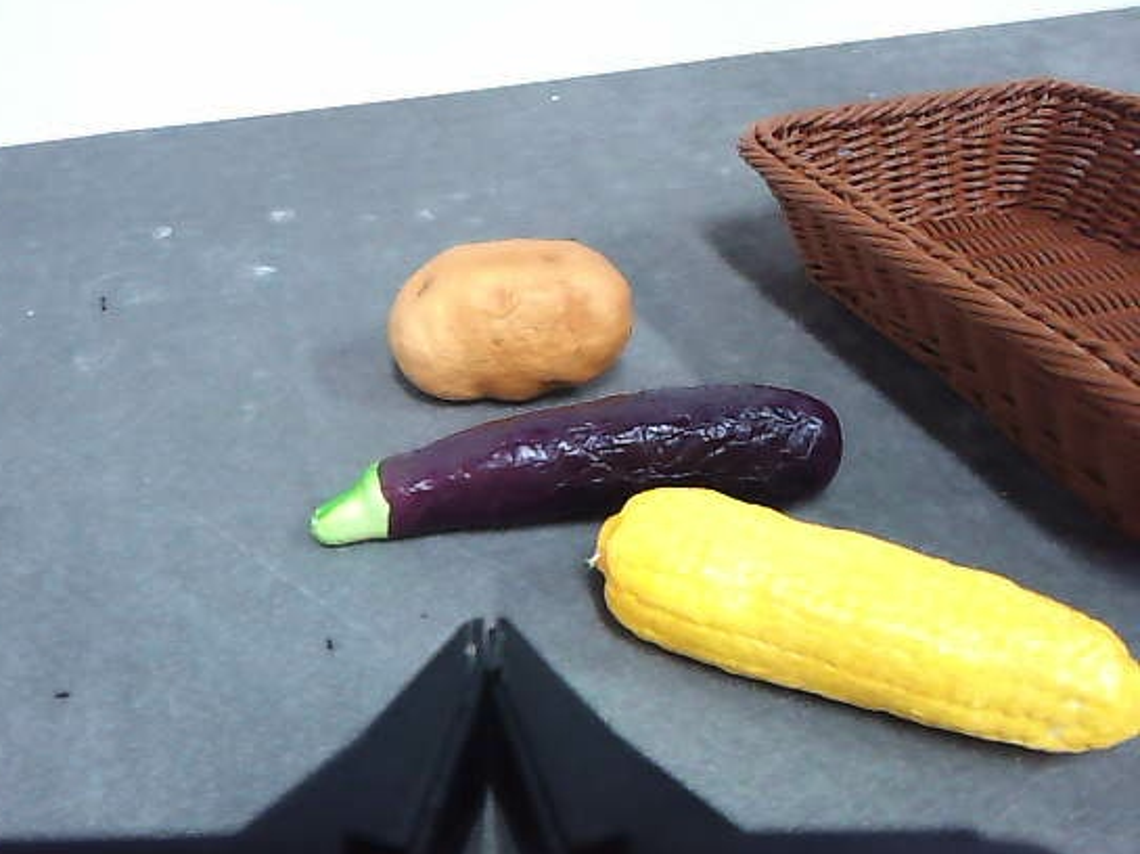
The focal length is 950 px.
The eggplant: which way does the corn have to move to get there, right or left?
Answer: Left
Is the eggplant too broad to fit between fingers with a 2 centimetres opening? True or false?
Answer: True
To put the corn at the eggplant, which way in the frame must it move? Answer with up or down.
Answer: Up
